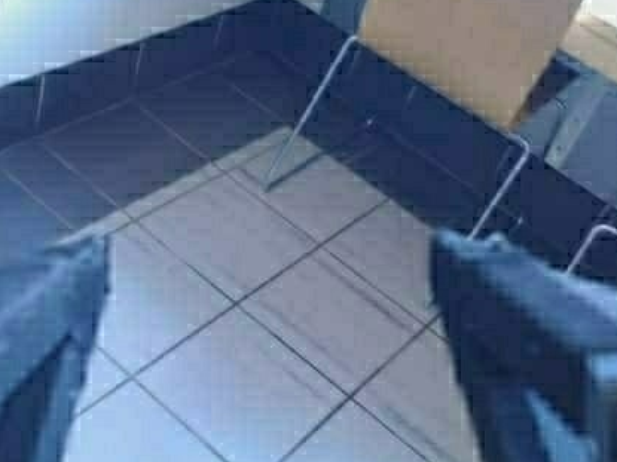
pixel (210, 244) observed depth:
75.5 inches.
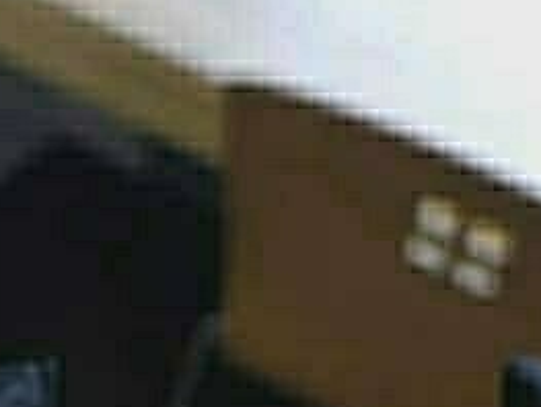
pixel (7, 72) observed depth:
59.9 inches.
